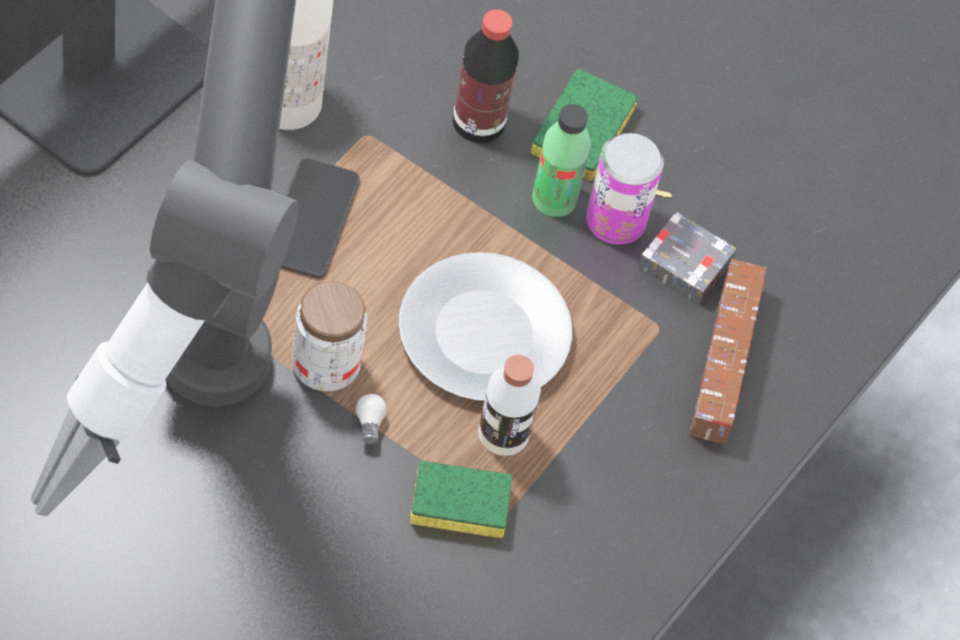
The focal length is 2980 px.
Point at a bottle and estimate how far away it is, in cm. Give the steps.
Pixel: (562, 163)
Endpoints: (541, 154), (585, 165)
Span in the image = sqrt((585 - 541)**2 + (165 - 154)**2) = 45 px
Real span ~ 4.8 cm
Depth = focal length * real span / span in the image = 2980 * 4.8 / 45 = 317.9 cm
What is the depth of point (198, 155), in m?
2.429
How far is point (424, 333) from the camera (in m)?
3.094
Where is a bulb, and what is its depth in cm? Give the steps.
Pixel: (370, 416)
Endpoints: (371, 394), (371, 443)
Span in the image = 443 - 394 = 49 px
Real span ~ 5.1 cm
Depth = focal length * real span / span in the image = 2980 * 5.1 / 49 = 310.2 cm
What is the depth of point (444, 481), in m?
2.986
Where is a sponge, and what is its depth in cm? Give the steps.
Pixel: (461, 499)
Endpoints: (415, 491), (507, 506)
Span in the image = sqrt((507 - 415)**2 + (506 - 491)**2) = 93 px
Real span ~ 9.3 cm
Depth = focal length * real span / span in the image = 2980 * 9.3 / 93 = 298.0 cm
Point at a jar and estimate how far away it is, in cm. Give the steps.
Pixel: (329, 336)
Endpoints: (295, 332), (363, 340)
Span in the image = sqrt((363 - 295)**2 + (340 - 332)**2) = 68 px
Real span ~ 6.8 cm
Depth = focal length * real span / span in the image = 2980 * 6.8 / 68 = 298.0 cm
